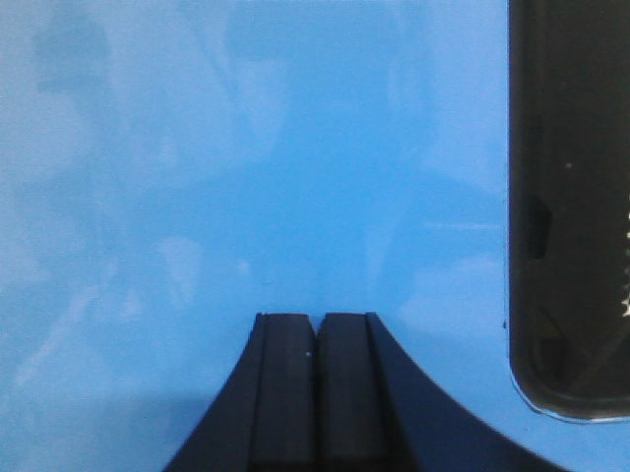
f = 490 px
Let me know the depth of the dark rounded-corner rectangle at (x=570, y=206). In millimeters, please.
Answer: Looks like 120 mm.
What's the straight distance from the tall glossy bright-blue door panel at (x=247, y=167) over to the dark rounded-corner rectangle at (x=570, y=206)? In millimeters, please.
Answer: Somewhere around 80 mm.
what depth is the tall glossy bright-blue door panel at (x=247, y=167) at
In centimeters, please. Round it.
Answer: Its depth is about 12 cm.
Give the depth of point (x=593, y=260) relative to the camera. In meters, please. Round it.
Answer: Point (x=593, y=260) sits about 0.12 m away.
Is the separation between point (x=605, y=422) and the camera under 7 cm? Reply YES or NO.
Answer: NO
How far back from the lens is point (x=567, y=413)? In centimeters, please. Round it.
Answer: Roughly 13 cm from the viewpoint.
